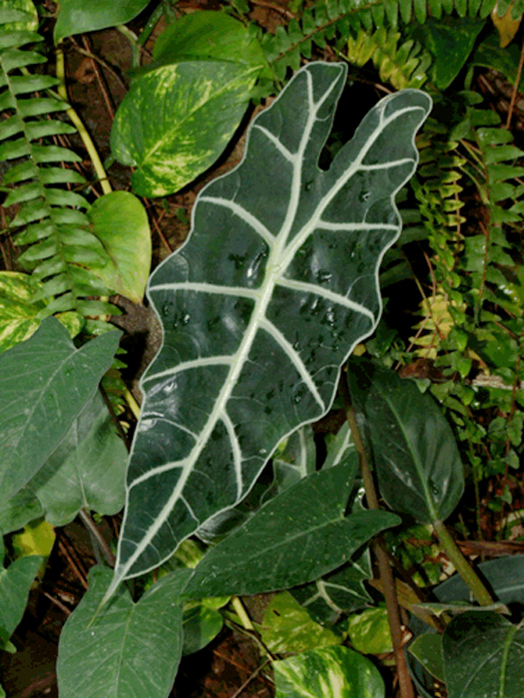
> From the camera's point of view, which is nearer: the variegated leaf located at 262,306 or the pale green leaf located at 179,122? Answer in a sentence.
Comparing the variegated leaf located at 262,306 with the pale green leaf located at 179,122, the nearer to the camera is the variegated leaf.
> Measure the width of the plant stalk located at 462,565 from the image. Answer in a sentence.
Width-wise, the plant stalk located at 462,565 comes in at 0.9 centimetres.
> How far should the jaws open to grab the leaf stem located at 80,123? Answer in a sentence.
Edge to edge, the leaf stem located at 80,123 spans 0.6 centimetres.
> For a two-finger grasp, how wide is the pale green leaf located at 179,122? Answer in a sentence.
The estimated width of the pale green leaf located at 179,122 is 8.4 centimetres.
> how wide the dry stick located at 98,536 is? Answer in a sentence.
Side to side, the width of the dry stick located at 98,536 is about 0.5 centimetres.
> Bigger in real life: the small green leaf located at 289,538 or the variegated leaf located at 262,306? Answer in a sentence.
In reality, between the small green leaf located at 289,538 and the variegated leaf located at 262,306, the bigger object is the variegated leaf.
